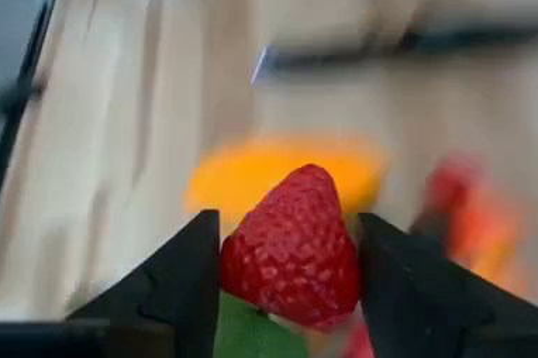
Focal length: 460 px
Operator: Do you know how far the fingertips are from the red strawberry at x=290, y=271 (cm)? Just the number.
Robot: 2.1
